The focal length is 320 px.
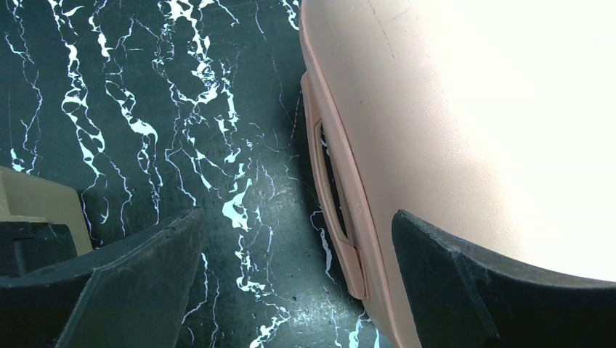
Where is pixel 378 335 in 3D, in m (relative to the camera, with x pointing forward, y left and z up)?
(0.351, -0.085, -0.179)

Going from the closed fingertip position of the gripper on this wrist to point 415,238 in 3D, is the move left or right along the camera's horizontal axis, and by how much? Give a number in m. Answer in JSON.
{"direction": "right", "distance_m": 0.046}

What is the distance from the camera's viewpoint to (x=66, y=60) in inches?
13.54

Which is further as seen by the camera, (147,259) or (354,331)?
(354,331)

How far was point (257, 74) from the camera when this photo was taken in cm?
37.7

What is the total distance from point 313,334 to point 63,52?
41.7cm

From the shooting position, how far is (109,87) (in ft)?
1.138

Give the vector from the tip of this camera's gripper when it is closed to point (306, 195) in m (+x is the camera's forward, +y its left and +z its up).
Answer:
(0.214, -0.007, -0.004)

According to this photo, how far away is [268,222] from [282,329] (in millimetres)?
116

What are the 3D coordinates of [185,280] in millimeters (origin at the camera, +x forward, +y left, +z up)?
(126, 47, -42)

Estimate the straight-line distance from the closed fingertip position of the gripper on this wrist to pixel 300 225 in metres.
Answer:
0.211

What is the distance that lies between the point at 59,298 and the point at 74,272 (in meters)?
0.014

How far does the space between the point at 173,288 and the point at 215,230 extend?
23.4 centimetres

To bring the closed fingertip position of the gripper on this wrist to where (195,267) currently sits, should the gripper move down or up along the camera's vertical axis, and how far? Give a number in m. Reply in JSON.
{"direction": "down", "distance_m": 0.022}

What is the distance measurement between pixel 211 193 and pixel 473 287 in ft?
0.998

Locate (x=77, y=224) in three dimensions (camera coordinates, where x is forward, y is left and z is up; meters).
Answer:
(0.295, 0.214, -0.045)

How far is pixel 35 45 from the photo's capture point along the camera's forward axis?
341 mm

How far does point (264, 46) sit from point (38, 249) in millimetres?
304

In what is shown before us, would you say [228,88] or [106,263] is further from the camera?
[228,88]

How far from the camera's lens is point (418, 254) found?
11.6 centimetres

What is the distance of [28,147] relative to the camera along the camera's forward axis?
12.77 inches

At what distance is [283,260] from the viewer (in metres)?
0.349

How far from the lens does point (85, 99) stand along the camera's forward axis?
341mm

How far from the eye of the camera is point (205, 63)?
36.9 cm

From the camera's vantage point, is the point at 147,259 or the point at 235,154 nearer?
the point at 147,259
